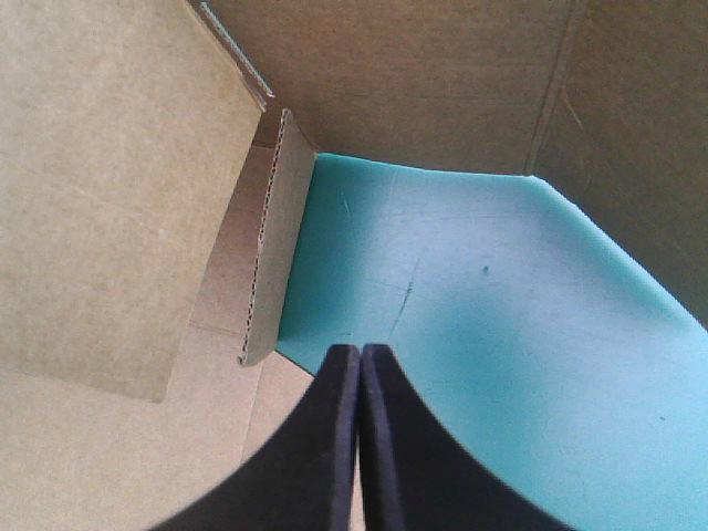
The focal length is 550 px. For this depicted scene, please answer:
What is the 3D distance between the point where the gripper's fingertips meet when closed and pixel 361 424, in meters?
0.020

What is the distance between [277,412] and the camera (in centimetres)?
29.4

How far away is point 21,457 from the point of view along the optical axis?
0.324 metres

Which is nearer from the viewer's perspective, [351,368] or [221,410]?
[351,368]

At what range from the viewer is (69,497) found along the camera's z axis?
0.315 metres

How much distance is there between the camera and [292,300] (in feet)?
0.976

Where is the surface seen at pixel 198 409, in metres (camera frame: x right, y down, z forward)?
(-0.086, 0.095, 0.305)

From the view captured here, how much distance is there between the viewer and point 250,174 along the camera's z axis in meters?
0.318

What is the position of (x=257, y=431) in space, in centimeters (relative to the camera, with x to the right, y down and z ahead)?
(-5.2, 10.4, 29.7)

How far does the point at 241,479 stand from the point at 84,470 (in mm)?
299

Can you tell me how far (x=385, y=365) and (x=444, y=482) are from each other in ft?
0.123

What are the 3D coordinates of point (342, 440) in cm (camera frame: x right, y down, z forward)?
(-0.2, 3.0, 8.1)

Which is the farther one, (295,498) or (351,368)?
(351,368)

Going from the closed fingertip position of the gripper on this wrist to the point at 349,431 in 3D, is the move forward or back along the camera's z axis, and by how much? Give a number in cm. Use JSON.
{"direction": "back", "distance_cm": 3.8}

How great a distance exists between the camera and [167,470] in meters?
0.306

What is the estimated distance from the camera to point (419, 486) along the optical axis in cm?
6.9

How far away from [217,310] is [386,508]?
26.0 centimetres

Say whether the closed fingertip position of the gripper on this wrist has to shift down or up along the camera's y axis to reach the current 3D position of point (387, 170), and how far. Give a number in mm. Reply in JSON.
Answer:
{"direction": "up", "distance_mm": 69}

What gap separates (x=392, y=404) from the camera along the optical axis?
0.092m

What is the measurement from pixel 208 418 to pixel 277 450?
0.808ft

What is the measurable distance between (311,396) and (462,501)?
35 mm

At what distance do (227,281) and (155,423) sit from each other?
89 millimetres

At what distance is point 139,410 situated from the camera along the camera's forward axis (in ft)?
1.024

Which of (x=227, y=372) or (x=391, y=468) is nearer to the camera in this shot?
(x=391, y=468)

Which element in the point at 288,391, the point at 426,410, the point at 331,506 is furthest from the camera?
the point at 288,391

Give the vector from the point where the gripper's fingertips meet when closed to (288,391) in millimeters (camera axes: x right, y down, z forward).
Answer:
(-36, 49, 171)

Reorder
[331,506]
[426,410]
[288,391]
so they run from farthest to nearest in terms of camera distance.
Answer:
[288,391], [426,410], [331,506]
